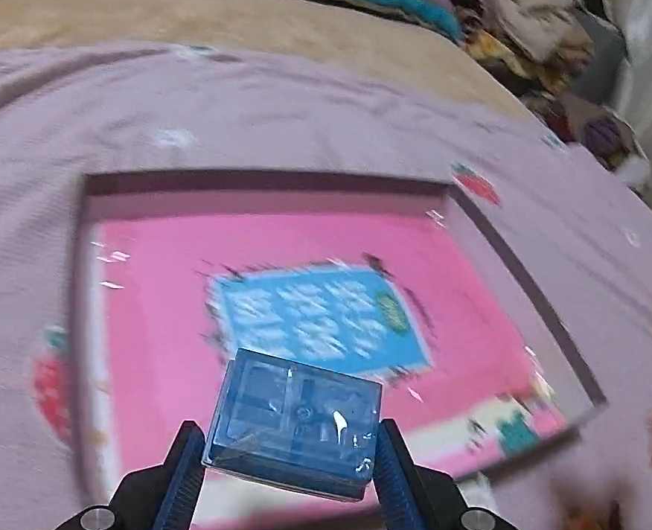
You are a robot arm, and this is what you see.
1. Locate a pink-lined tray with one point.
(118, 185)
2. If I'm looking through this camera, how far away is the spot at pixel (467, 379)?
0.278 meters.
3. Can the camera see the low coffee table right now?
No.
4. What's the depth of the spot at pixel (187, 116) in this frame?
0.396 meters.
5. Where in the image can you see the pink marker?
I can't tell, because I don't see any pink marker.
